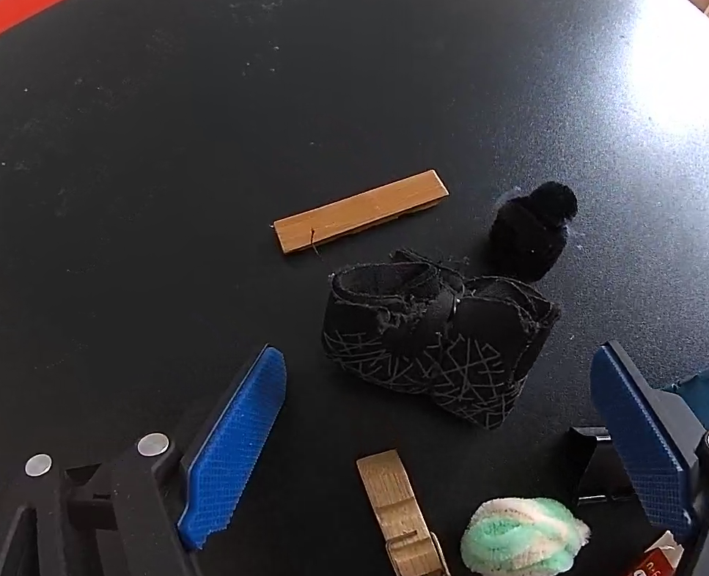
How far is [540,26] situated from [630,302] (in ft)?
0.556

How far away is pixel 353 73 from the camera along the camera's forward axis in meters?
0.183

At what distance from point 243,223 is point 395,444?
0.285ft

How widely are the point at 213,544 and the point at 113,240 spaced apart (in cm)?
10.5

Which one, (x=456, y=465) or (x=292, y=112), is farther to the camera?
(x=292, y=112)

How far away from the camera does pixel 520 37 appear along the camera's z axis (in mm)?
203

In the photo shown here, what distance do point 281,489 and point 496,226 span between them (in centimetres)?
10.4

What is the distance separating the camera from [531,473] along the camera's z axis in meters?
0.121

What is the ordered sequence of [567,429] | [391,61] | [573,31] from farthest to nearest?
[573,31]
[391,61]
[567,429]

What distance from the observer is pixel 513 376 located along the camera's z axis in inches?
4.30

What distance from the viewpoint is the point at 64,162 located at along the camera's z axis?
0.521 ft

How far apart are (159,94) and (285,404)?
5.62 inches

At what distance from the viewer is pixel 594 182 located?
0.166 meters

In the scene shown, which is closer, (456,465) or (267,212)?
(456,465)

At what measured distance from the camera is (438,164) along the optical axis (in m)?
0.165

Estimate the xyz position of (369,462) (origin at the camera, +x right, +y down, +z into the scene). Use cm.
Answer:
(0.3, 4.8, 11.9)

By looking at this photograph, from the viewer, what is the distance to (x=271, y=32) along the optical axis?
0.635 ft

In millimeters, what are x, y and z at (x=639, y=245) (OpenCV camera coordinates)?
(113, -15, 154)

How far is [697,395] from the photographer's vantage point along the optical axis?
102 millimetres

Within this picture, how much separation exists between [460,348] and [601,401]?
0.040m

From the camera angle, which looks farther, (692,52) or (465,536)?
(692,52)

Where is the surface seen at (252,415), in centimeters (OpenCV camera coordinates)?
(-2.5, 3.1, 10.4)

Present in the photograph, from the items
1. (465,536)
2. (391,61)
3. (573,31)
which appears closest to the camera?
(465,536)
